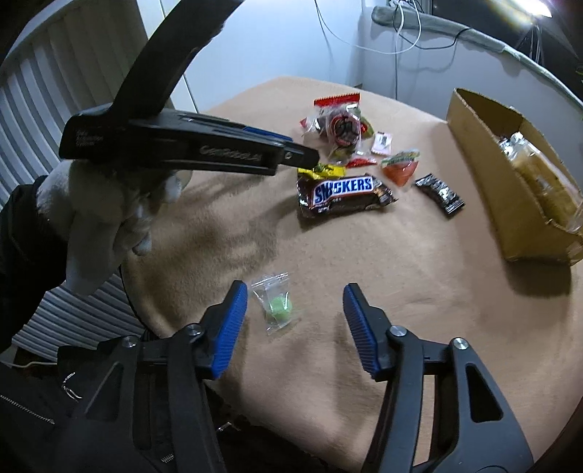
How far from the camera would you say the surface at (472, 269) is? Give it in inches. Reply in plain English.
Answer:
The distance from the camera to the surface at (472, 269) is 5.3 inches.
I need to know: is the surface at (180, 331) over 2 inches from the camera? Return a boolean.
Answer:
True
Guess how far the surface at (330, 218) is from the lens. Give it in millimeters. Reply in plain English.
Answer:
The surface at (330, 218) appears at a camera distance of 179 millimeters.
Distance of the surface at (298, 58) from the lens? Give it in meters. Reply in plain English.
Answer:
The distance between the lens and the surface at (298, 58) is 0.431 meters.
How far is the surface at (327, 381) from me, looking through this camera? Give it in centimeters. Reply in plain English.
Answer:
Along the camera's viewing axis, the surface at (327, 381) is 11.1 centimeters out.
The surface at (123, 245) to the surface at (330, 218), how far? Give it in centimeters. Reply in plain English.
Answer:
The Euclidean distance from the surface at (123, 245) to the surface at (330, 218) measures 16.0 centimeters.
